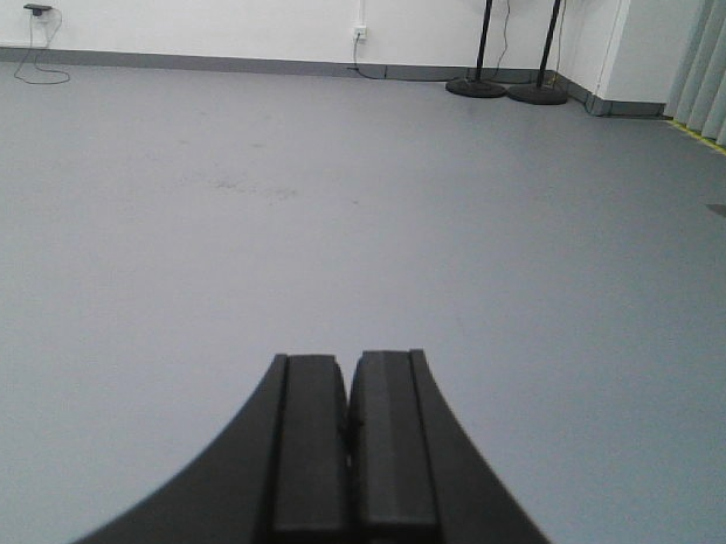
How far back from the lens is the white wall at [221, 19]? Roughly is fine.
371 centimeters

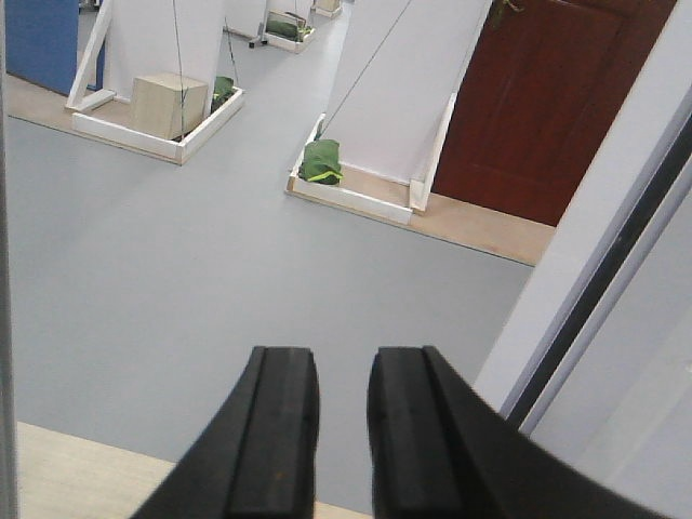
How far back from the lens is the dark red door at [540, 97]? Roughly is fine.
279 centimeters

